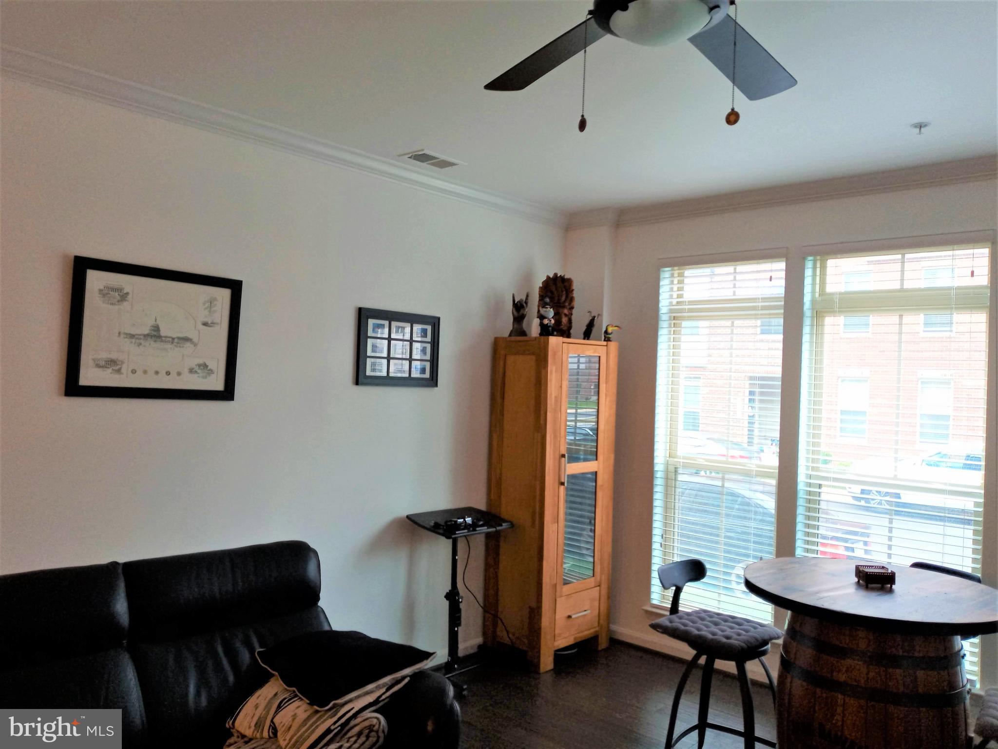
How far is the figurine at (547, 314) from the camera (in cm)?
465.2
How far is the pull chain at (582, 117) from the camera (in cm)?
165.5
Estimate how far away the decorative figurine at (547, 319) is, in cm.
465.2
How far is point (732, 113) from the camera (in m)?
1.573
